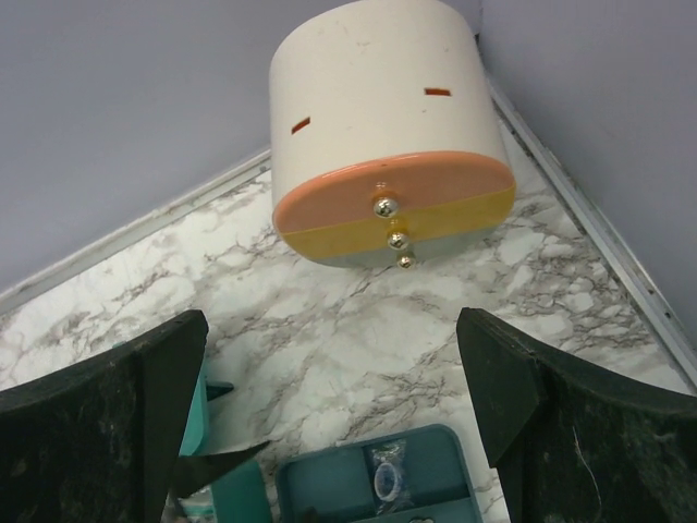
| the surface at (75, 392) observed depth | 7.9 cm |
| measured depth of the surface at (552, 467) | 8.3 cm |
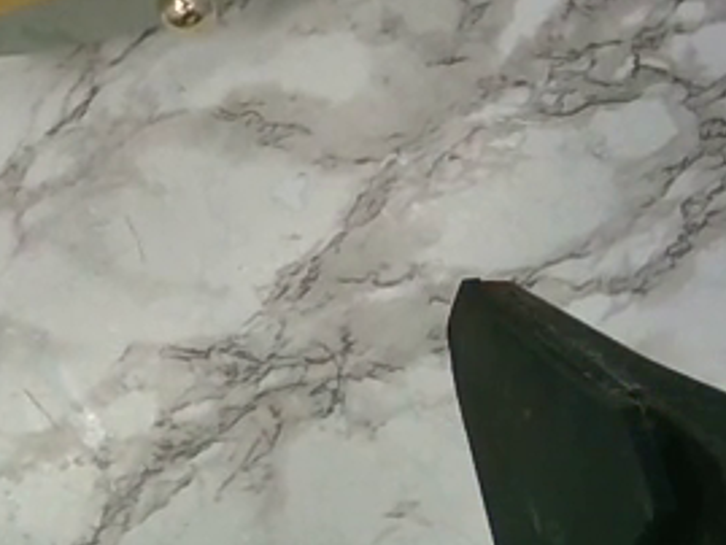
| the surface at (678, 333) observed depth | 44.0 cm |
| measured depth of the surface at (133, 370) | 44.7 cm |
